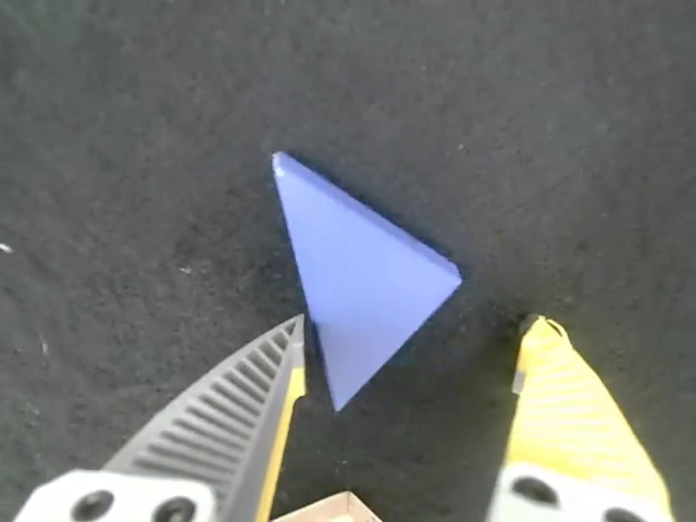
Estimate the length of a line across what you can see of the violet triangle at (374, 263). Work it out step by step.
Physical size: about 3.0 cm
Edges: (301, 283), (432, 249)
Size in pixels = sqrt((432 - 301)^2 + (283 - 249)^2) = 135 px
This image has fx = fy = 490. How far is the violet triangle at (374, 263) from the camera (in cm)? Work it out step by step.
Depth = focal length * physical size / size in pixels = 490 * 3.0 / 135 = 10.9 cm
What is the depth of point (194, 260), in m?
0.110
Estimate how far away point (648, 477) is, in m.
0.077
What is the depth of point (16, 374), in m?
0.128
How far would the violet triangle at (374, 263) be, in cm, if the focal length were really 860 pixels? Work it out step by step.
Depth = focal length * physical size / size in pixels = 860 * 3.0 / 135 = 19.1 cm
